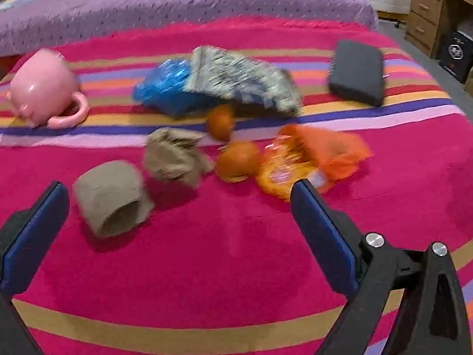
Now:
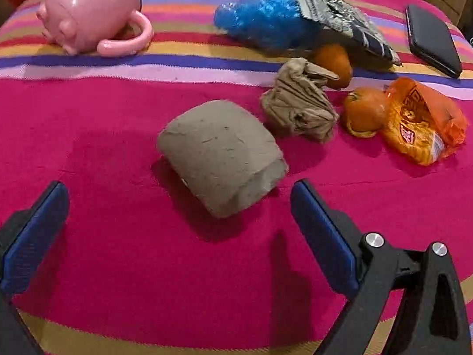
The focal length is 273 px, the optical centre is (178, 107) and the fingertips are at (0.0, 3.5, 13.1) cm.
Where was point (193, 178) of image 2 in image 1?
[86, 212]
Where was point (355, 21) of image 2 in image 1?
[247, 80]
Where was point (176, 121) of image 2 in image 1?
[83, 175]
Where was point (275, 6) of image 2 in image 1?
[166, 83]
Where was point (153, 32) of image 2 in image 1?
[88, 107]
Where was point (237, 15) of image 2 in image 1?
[144, 91]
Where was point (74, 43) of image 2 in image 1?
[32, 119]
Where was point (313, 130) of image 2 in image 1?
[178, 179]
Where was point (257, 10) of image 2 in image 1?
[155, 86]
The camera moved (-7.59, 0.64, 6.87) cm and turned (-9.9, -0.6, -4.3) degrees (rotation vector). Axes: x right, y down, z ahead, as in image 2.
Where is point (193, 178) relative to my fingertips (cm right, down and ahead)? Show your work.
In image 1: (86, 212)
Lens distortion: too large to triangulate
Depth by eye ~ 12.2 cm
Right of the camera = (x - centre x) * depth / focal length = (193 - 178) * 12.2 / 273 = 0.7 cm
Down from the camera = (y - centre y) * depth / focal length = (178 - 107) * 12.2 / 273 = 3.2 cm
From the fingertips = (right, down, depth) - fingertips = (0.7, 3.2, 12.2) - (0.0, 3.5, 13.1) = (0.7, -0.3, -0.9) cm
Between the fingers? yes
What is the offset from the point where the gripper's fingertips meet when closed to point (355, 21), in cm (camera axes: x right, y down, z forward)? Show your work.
In image 1: (247, 80)
Lens distortion: too large to triangulate
Depth by eye ~ 19.2 cm
Right of the camera ~ 15.4 cm
Down from the camera ~ -7.5 cm
From the fingertips = (right, down, depth) - fingertips = (15.4, -7.5, 19.2) - (0.0, 3.5, 13.1) = (15.4, -11.0, 6.1) cm
Between the fingers? no
